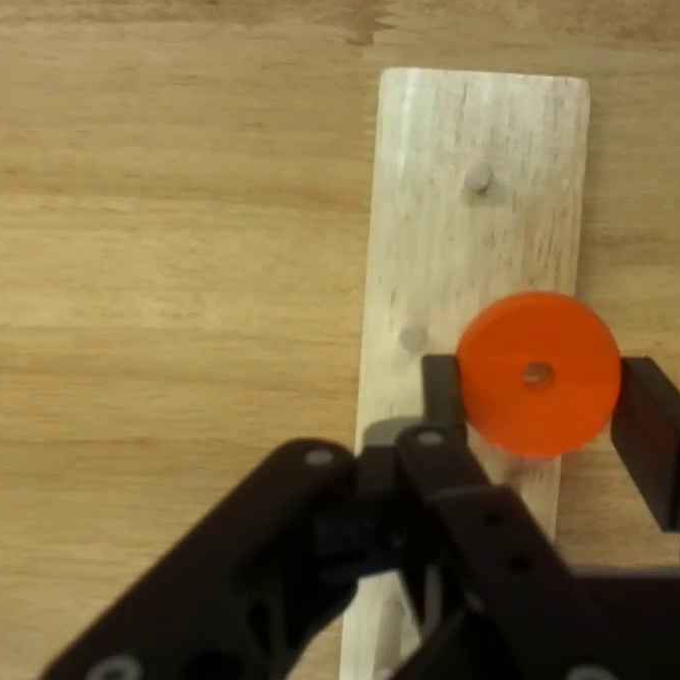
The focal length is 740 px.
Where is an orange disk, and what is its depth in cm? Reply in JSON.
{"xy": [536, 348], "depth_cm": 15.9}
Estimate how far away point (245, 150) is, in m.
0.200
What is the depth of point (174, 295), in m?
0.202
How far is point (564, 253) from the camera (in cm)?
19.0
